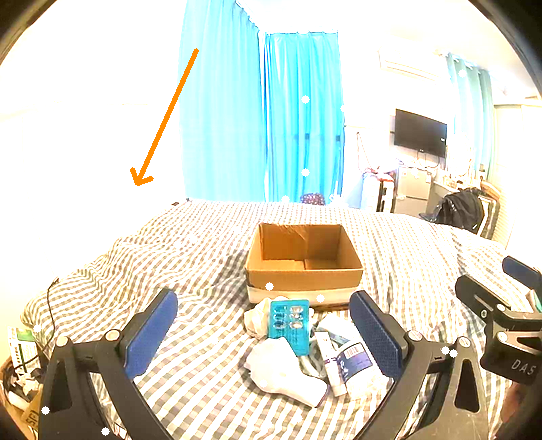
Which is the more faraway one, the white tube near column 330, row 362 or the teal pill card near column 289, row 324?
teal pill card
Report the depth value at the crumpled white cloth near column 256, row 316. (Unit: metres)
0.347
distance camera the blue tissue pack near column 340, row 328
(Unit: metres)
0.314
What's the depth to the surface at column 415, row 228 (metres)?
0.610
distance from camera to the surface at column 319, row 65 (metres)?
1.805
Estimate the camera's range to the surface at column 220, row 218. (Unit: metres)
0.775
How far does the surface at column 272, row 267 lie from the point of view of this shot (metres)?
0.526
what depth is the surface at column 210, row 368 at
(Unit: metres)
0.241
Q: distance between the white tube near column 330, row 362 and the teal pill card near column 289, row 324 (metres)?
0.094
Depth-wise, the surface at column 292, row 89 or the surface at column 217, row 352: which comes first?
surface at column 217, row 352
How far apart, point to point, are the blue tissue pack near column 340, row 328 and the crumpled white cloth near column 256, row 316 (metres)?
0.149
